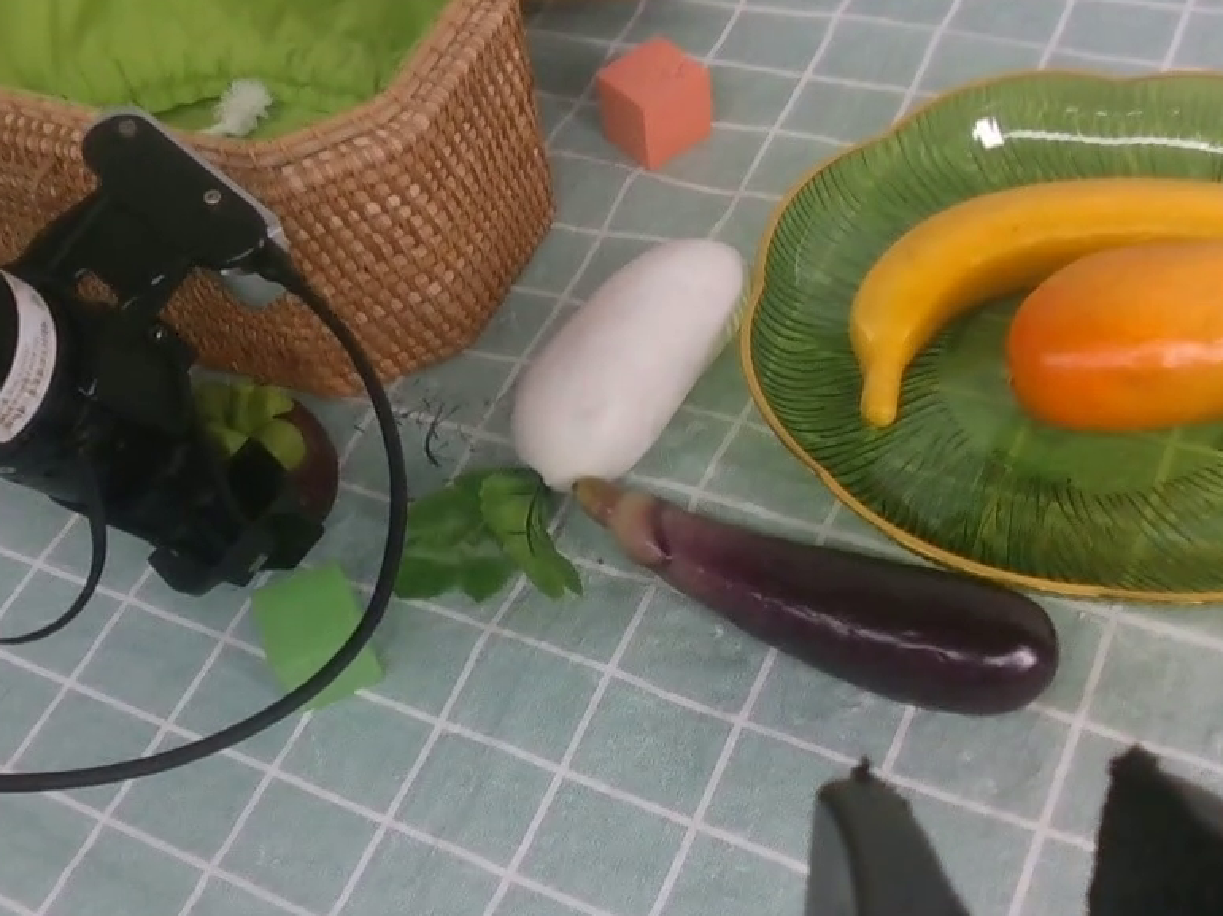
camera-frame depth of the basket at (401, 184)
roughly 53.0 cm

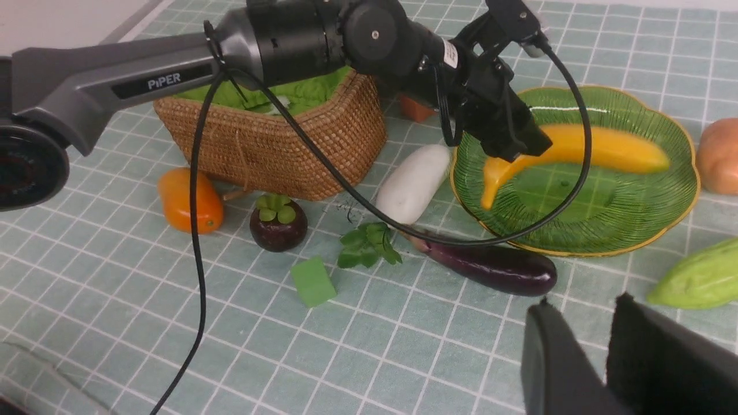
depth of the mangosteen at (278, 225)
roughly 57.8 cm

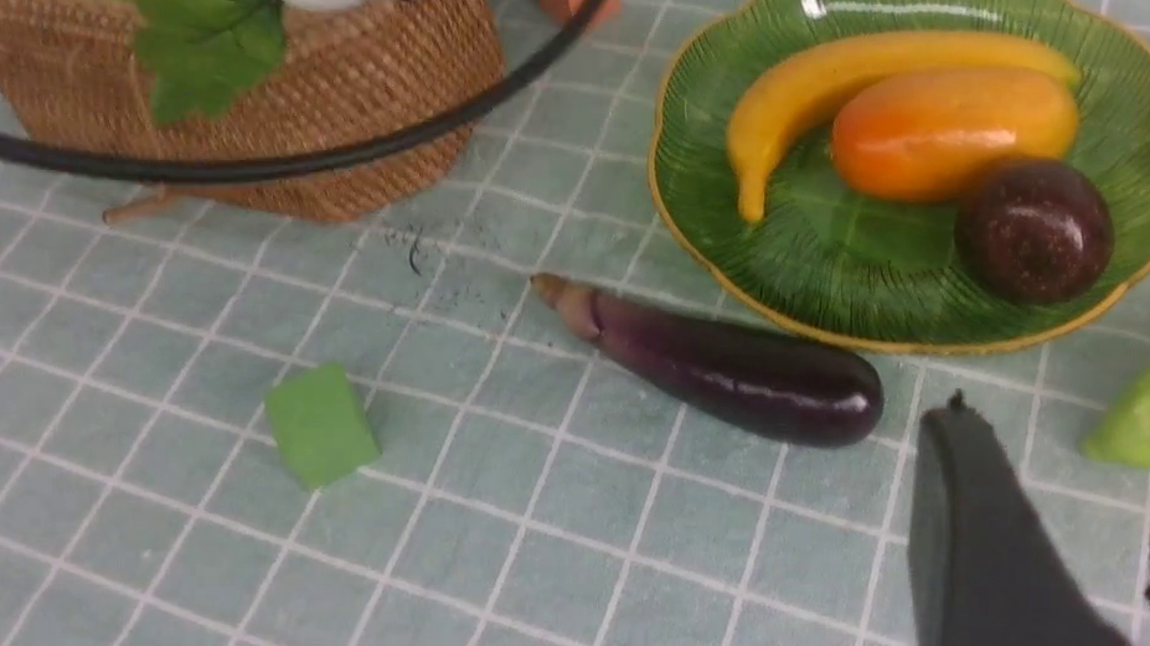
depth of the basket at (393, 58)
roughly 54.0 cm

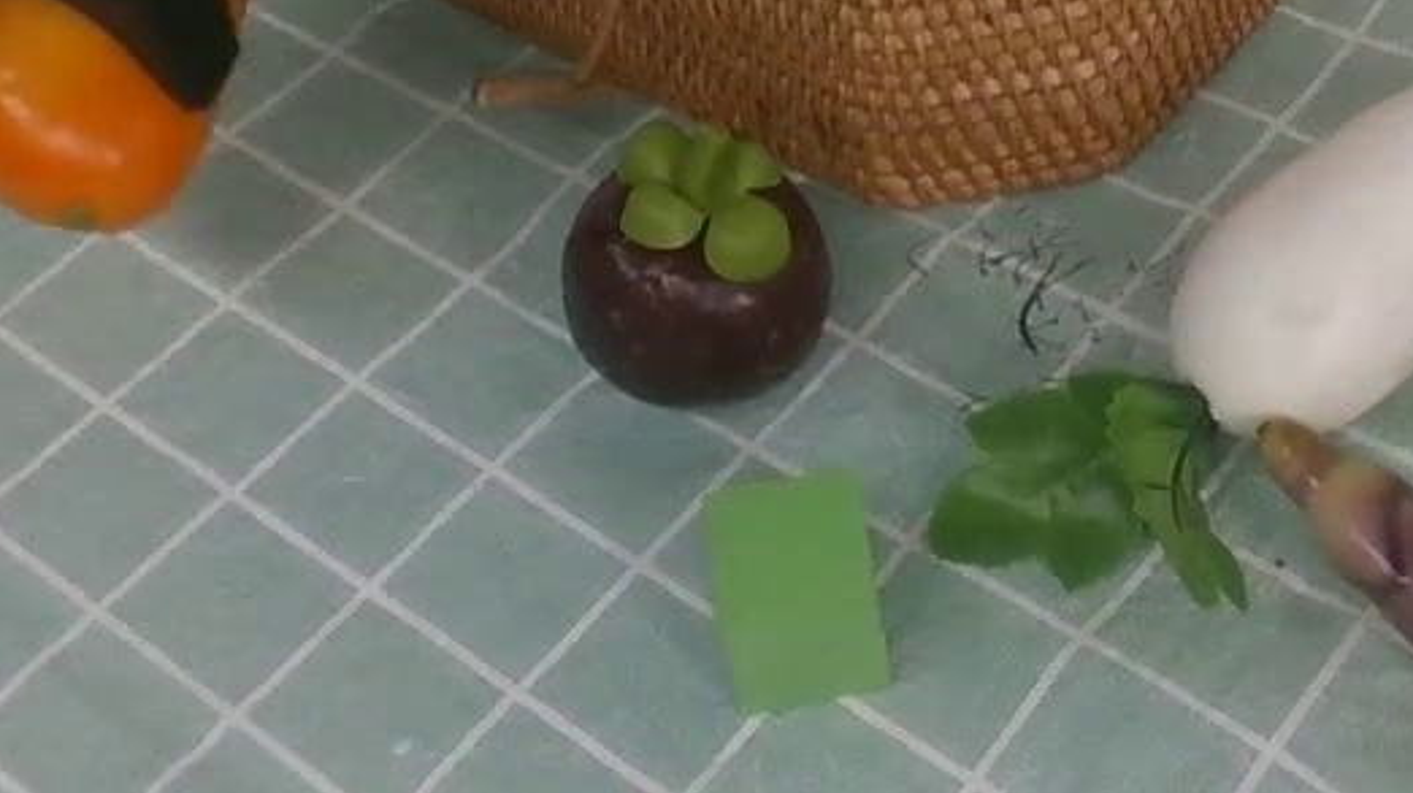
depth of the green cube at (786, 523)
roughly 53.0 cm

